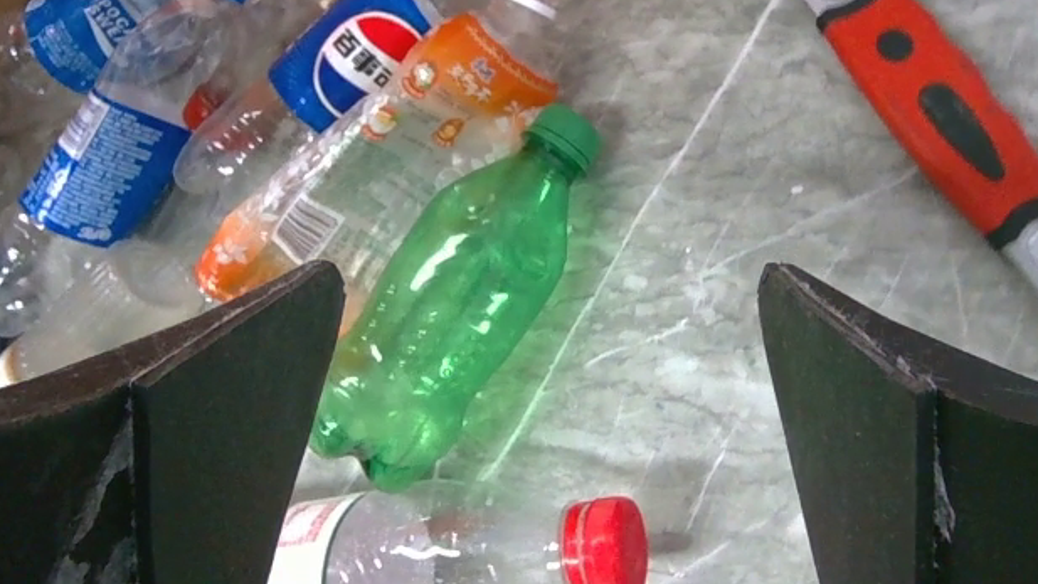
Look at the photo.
How wide is the green bottle where the fingers would close on it?
about 2.3 in
Length of the green bottle?
about 6.1 in
